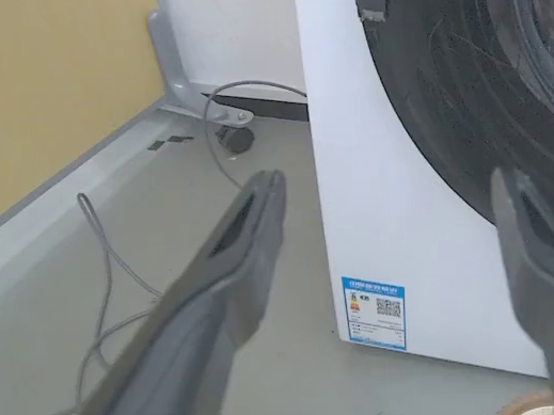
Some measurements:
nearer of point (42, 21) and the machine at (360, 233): machine at (360, 233)
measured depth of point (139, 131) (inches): 44.6
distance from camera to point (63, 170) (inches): 38.5
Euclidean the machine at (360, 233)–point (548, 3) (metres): 0.272
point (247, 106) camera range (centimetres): 117.4
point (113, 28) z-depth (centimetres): 99.4
